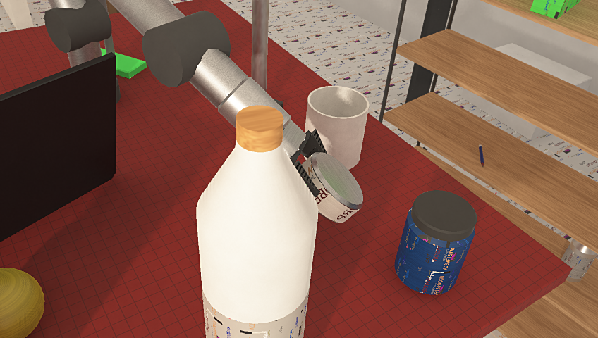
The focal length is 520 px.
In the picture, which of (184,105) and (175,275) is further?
(184,105)

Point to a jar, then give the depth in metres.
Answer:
[435,241], 0.564 metres

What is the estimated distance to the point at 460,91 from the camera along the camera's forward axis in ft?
8.83

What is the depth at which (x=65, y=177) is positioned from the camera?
2.158ft

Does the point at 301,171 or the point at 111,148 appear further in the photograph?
the point at 111,148

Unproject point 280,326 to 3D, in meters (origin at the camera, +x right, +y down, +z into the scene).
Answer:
(-0.014, 0.122, 0.405)

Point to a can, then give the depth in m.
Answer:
(333, 187), 0.581 m

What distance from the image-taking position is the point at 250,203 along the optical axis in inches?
13.33

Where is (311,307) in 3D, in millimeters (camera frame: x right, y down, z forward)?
(14, 157, 595)

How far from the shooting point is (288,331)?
418mm

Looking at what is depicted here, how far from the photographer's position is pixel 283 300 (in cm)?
38.6

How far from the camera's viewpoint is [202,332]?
560 mm

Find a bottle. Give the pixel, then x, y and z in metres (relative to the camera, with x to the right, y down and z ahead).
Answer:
(257, 236), at (-0.027, 0.044, 0.343)

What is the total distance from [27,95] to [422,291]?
479 mm

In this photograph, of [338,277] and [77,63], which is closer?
[338,277]

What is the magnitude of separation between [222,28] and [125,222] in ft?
0.93

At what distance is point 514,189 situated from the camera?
4.520ft

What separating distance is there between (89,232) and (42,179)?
3.39 inches

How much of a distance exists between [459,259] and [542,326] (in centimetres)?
120.8

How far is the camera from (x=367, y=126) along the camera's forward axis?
0.89m

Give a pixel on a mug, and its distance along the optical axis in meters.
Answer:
[338,129], 0.739 meters
